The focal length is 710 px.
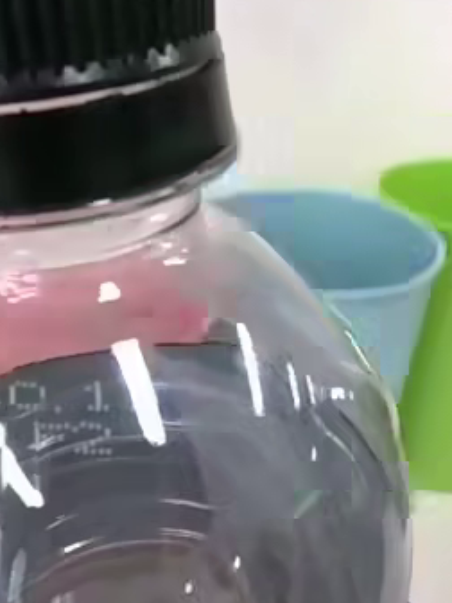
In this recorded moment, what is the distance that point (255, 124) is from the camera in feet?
1.79

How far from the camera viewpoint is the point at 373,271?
500 millimetres

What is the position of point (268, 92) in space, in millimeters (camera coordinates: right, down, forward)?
(30, -155, 543)

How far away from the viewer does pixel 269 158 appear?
56.5cm

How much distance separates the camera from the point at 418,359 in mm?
526

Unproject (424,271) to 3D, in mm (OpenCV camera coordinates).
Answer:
(111, -16, 415)

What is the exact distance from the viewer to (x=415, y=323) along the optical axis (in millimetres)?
432

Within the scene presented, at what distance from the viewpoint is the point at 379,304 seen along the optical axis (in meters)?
0.40

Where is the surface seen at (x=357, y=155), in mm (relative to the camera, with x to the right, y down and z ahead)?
(108, -120, 610)

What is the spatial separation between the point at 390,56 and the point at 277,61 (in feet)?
0.36

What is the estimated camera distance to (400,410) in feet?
1.81

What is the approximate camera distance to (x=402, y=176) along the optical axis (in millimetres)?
571

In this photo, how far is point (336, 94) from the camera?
1.891ft
